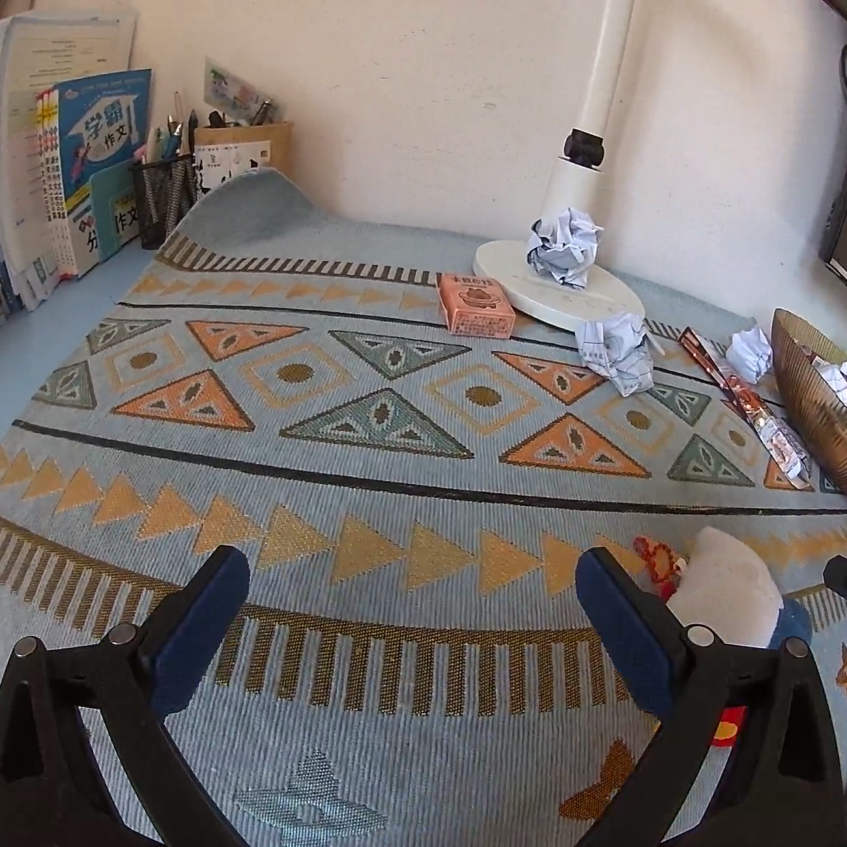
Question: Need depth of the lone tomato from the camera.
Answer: I can't tell, because I don't see any lone tomato.

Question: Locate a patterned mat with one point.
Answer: (x=348, y=457)

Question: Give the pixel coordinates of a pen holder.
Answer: (x=163, y=196)

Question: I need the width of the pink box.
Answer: Just about 0.047 meters.

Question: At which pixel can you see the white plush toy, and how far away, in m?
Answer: (x=726, y=597), 0.105 meters

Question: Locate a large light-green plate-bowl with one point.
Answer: This image doesn't seem to have a large light-green plate-bowl in it.

